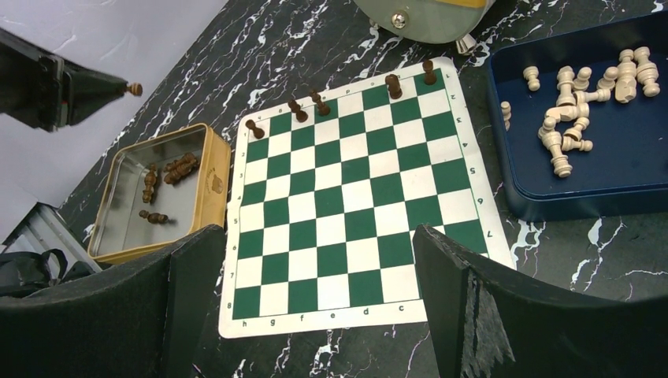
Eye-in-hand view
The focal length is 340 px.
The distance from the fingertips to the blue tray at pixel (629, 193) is 28 cm.
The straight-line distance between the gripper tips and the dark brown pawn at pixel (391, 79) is 34 cm.
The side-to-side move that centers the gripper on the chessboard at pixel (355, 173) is 4 cm right.
